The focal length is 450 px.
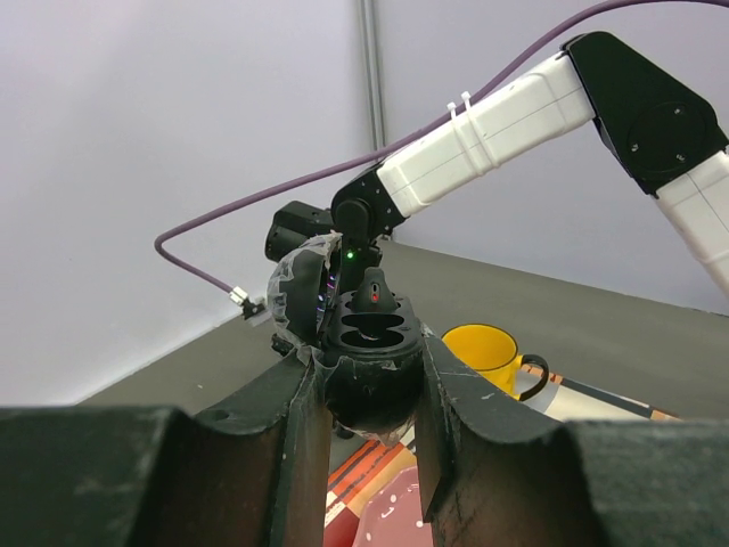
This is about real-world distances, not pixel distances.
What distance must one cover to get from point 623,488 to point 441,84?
36.77 inches

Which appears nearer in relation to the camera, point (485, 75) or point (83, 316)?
point (83, 316)

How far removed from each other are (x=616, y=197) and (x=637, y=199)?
0.031 meters

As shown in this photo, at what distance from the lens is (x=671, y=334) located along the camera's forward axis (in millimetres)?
627

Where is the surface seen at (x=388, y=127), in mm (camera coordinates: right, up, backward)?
(41, 328, -992)

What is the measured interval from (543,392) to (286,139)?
0.621 meters

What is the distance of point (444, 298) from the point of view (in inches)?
30.88

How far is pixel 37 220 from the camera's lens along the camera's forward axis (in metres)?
0.569

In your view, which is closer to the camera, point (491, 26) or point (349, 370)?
point (349, 370)

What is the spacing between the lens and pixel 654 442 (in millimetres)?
33

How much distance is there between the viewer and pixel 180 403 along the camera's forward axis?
0.596 metres

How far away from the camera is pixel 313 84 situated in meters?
0.859

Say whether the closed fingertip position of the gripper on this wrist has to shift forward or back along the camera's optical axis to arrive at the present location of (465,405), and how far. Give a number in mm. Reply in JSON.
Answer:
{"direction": "back", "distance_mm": 69}

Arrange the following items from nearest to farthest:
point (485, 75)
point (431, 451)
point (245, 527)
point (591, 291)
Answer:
1. point (245, 527)
2. point (431, 451)
3. point (591, 291)
4. point (485, 75)

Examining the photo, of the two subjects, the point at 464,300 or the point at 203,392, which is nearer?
the point at 203,392

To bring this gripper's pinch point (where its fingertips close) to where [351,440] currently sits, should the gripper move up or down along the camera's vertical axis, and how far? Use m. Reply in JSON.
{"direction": "down", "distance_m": 0.172}

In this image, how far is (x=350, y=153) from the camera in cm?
97.3

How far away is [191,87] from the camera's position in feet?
2.239

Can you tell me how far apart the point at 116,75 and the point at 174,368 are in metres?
0.424

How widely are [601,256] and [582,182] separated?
138 millimetres

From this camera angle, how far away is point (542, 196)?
82.5 cm

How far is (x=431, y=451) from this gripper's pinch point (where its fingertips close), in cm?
6.3

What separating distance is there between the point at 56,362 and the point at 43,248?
0.164 m

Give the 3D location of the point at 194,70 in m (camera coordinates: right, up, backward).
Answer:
(-0.272, 0.315, -0.680)

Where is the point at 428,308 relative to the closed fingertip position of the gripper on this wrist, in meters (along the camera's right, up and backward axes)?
(0.098, -0.039, -0.608)

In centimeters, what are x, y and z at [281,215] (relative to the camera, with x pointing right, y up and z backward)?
(-9.4, 6.2, -47.4)

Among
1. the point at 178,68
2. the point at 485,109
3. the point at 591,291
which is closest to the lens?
the point at 485,109
